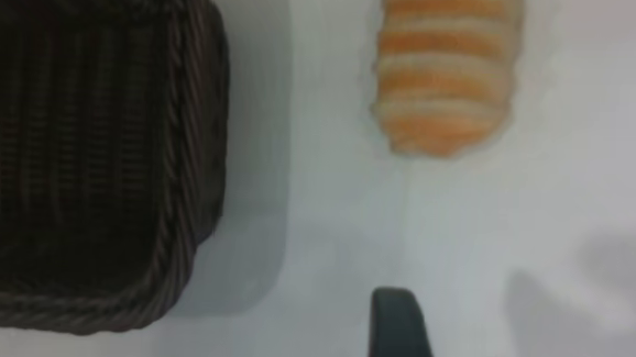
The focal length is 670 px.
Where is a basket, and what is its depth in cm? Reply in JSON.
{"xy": [79, 51], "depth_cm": 39.4}
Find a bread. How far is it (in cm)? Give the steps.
Position in the image: (449, 42)
Endpoints: (386, 18), (519, 32)
Size in pixels = √((519 − 386)² + (32 − 18)²) = 134 px
Actual size ≈ 5.9 cm
Distance = focal length × actual size / size in pixels = 670 × 5.9 / 134 = 29.5 cm
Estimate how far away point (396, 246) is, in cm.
32.2
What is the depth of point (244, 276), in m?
0.348
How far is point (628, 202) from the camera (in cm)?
28.9
